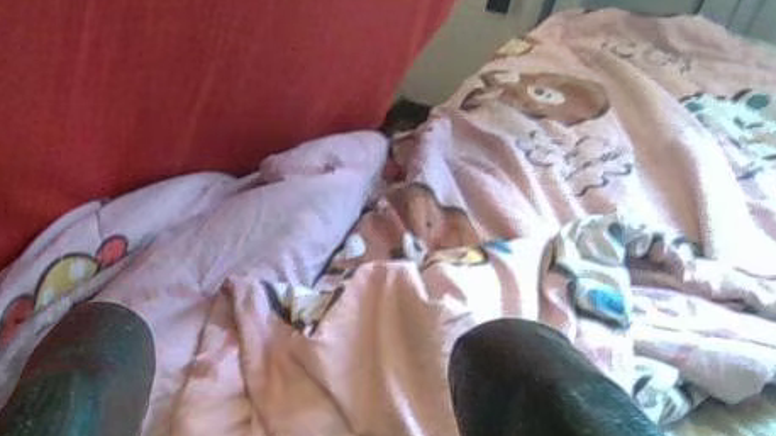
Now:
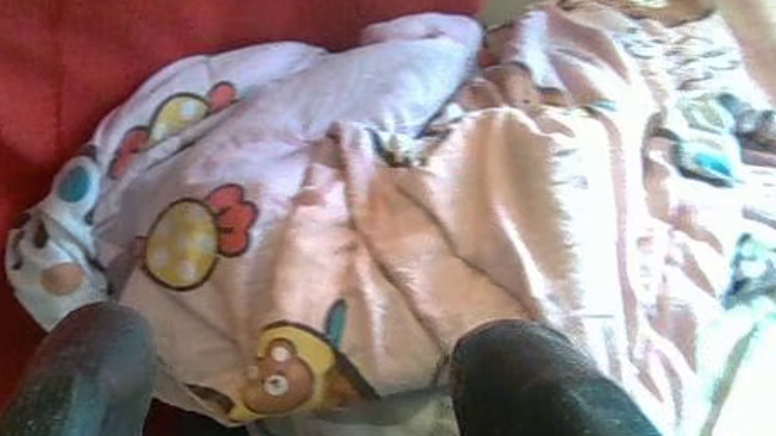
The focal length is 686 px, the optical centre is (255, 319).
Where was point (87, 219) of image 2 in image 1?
out of view
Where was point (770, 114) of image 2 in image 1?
[660, 236]
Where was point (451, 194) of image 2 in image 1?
[343, 364]
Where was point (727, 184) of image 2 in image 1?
[621, 324]
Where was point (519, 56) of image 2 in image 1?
[421, 176]
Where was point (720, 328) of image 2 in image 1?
out of view
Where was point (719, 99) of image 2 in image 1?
[609, 229]
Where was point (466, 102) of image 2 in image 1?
[368, 233]
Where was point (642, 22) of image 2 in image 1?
[543, 123]
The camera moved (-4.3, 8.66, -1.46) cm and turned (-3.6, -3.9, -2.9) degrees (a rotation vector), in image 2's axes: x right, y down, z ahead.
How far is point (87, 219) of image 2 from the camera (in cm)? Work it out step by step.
In image 1: out of view, so can't triangulate
Depth by eye ≈ 47.4 cm
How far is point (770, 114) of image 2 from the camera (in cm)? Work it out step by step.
In image 1: (660, 236)
Lens distortion: too large to triangulate
Depth by eye ≈ 56.7 cm
